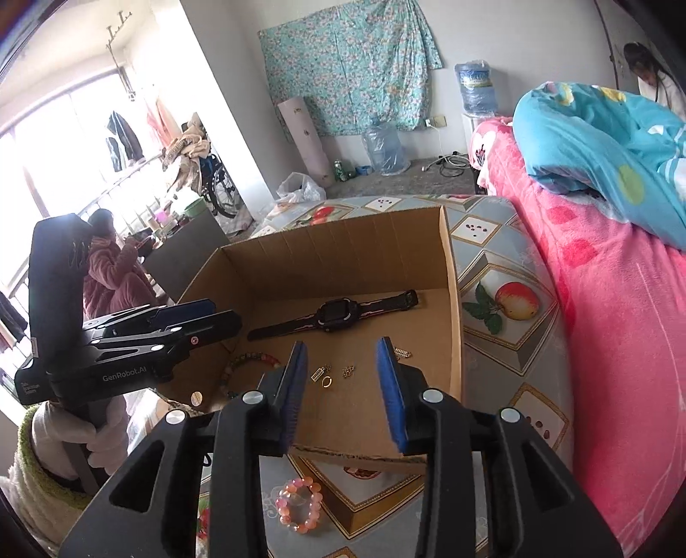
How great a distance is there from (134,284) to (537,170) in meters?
1.605

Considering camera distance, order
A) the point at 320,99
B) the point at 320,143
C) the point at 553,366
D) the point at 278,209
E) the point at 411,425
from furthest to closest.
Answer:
the point at 320,143 > the point at 320,99 > the point at 278,209 > the point at 553,366 > the point at 411,425

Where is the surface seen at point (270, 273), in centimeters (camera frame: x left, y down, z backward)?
(9.7, -1.5, -36.1)

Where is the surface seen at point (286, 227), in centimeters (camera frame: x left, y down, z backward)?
(12.5, -13.0, -59.5)

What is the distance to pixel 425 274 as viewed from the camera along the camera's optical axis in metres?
0.298

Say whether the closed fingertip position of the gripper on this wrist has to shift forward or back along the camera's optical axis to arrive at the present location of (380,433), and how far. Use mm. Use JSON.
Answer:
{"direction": "forward", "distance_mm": 82}

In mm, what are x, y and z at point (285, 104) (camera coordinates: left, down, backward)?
(407, -1345, -1627)

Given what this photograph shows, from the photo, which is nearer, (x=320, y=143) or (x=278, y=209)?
(x=278, y=209)

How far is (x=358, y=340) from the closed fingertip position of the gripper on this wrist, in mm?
171

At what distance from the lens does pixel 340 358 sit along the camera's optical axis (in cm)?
28.7

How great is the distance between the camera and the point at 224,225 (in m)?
2.078

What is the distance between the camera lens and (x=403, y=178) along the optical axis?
176.6 cm

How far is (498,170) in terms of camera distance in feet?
1.567

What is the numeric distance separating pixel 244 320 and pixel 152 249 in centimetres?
143.2

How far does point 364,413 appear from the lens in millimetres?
230

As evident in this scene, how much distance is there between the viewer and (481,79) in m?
1.136

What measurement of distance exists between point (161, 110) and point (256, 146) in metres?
1.245

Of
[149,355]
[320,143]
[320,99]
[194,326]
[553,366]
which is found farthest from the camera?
[320,143]

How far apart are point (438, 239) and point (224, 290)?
28.9cm

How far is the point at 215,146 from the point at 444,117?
5.694ft

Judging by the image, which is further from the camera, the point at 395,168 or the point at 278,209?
the point at 395,168

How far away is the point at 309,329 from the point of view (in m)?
0.334

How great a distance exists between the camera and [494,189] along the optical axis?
0.531 metres

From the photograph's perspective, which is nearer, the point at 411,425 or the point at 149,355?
the point at 411,425

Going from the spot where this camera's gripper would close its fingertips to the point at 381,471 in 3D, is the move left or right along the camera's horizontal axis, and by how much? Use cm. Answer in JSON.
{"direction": "right", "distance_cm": 3.5}

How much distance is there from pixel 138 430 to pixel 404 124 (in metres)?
2.192

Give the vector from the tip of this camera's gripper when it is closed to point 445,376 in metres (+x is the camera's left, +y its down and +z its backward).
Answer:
(-0.100, 0.052, -0.098)
